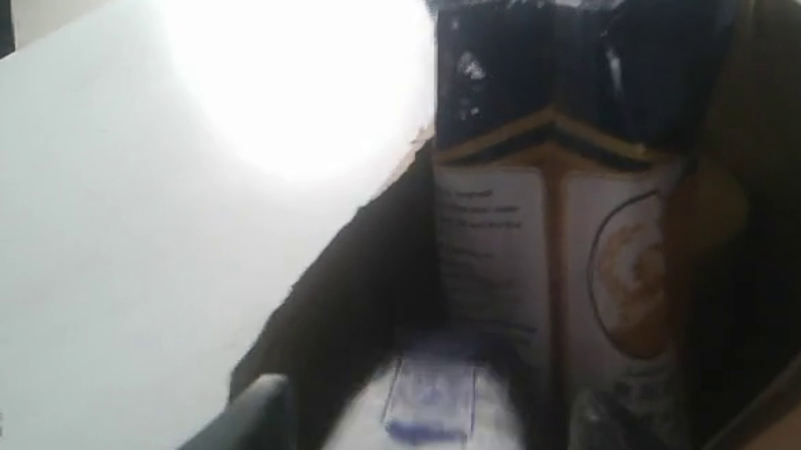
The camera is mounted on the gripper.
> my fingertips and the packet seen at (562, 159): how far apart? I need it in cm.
7.6 cm
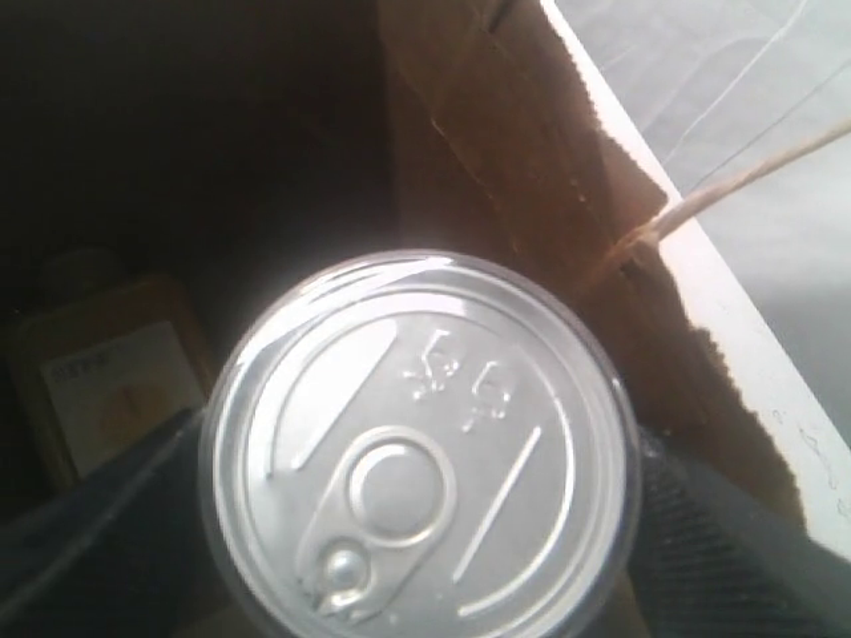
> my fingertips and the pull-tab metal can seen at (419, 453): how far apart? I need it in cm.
3.4 cm
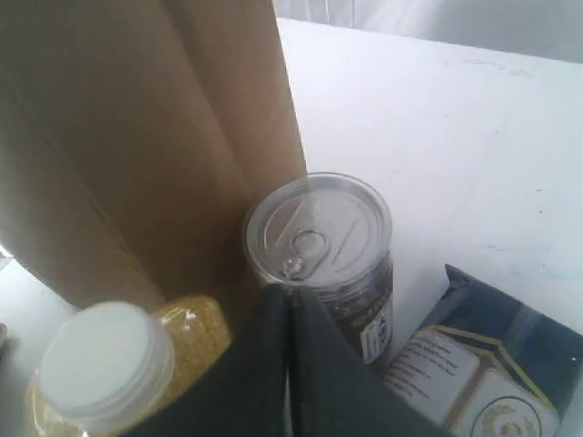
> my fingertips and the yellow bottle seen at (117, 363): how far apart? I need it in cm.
6.5 cm
